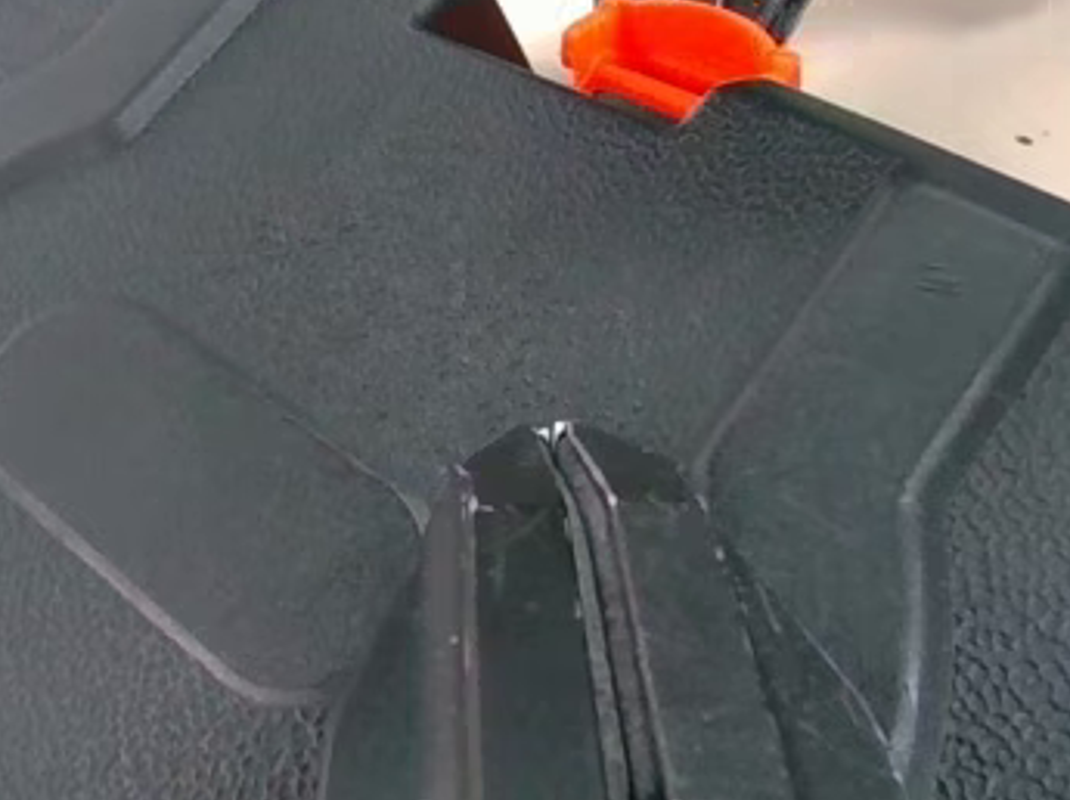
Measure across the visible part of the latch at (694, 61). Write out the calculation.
Physical size ≈ 2.7 cm
Endpoints: (562, 39), (800, 79)
Size in the image = √((800 - 562)² + (79 - 39)²) = 241 px
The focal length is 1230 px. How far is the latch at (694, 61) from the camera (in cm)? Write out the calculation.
Distance from the camera = focal length × physical size / size in the image = 1230 × 2.7 / 241 = 13.8 cm
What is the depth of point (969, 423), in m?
0.102
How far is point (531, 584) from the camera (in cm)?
7.3
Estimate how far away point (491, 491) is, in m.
0.088
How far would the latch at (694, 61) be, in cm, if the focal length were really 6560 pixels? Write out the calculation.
Distance from the camera = focal length × physical size / size in the image = 6560 × 2.7 / 241 = 73.5 cm
